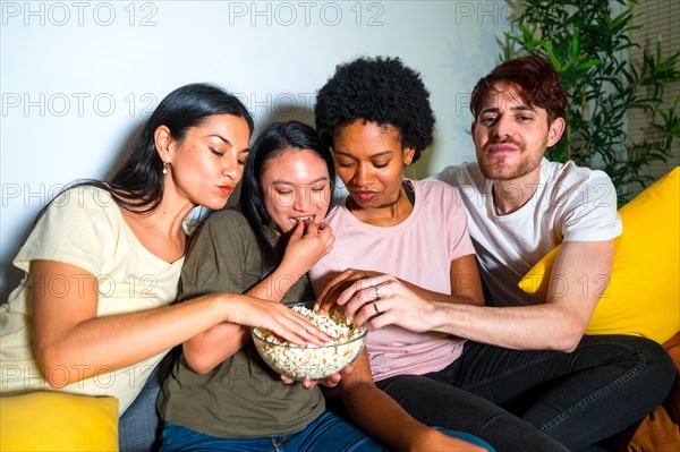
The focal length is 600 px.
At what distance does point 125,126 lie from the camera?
5.83 feet

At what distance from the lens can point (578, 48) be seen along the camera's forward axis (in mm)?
2502

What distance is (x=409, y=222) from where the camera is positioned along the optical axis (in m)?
1.72

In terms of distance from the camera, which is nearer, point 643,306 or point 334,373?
point 334,373

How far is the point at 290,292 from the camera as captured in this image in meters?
1.61

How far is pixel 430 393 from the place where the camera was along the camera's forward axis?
1507 mm

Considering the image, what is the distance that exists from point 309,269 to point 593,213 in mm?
793

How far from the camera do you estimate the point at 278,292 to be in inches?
55.7

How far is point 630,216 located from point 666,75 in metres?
1.15

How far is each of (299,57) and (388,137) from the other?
2.03ft

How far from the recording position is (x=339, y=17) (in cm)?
208

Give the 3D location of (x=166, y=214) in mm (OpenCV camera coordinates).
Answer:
(-430, -28, 1487)

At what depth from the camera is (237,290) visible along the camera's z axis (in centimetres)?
145

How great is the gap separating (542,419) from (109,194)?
1.22 meters

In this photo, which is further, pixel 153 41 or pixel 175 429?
pixel 153 41

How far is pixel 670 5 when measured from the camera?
9.07ft

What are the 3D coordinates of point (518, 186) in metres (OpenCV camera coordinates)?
(0.54, -0.12, 1.83)

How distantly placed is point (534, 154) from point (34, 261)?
4.41 ft

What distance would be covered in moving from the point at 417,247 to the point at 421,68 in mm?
891

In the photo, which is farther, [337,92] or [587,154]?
[587,154]

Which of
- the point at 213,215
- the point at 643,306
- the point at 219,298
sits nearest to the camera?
the point at 219,298

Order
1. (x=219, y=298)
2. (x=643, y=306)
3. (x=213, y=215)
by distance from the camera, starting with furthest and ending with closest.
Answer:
(x=643, y=306) > (x=213, y=215) > (x=219, y=298)

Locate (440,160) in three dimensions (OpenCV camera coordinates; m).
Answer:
(0.41, -0.27, 2.43)
